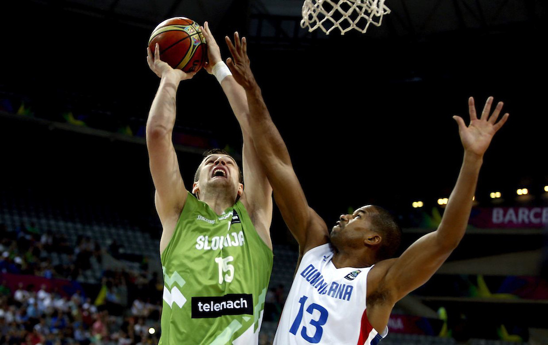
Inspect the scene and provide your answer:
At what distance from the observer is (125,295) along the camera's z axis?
13773 mm

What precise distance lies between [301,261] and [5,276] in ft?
34.6

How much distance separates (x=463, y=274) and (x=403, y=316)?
7.59 ft

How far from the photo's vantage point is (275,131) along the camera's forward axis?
3.44m

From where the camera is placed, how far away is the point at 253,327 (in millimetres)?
3062

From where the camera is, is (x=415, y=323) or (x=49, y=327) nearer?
(x=49, y=327)

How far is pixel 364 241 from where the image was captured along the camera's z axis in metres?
3.35

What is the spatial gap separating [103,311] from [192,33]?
9.97 m

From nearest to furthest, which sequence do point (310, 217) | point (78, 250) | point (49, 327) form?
point (310, 217), point (49, 327), point (78, 250)

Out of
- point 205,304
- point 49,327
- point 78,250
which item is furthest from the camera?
point 78,250

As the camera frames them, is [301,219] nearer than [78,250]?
Yes

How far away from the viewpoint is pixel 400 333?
15.9m

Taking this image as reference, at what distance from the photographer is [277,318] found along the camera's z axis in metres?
15.2

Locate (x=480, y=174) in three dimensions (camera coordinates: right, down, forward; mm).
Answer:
(6148, 65, 17938)

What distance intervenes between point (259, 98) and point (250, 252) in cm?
86

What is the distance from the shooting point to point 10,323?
35.0 ft

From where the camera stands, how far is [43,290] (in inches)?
490

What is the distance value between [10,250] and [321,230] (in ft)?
37.5

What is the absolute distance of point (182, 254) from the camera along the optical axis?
3176 millimetres

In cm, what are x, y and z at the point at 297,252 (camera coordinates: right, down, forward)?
(79, 264, 2006)

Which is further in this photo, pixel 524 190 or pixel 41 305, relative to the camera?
pixel 524 190

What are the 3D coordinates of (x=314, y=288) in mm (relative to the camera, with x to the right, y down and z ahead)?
(214, 618, 3213)

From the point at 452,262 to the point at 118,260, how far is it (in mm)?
9588
